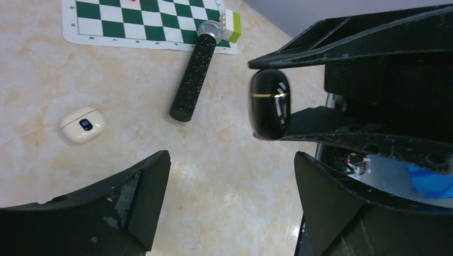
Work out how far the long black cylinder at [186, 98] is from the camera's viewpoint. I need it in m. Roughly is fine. Depth: 0.39 m.
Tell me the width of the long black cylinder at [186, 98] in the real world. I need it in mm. I'd estimate 38 mm.
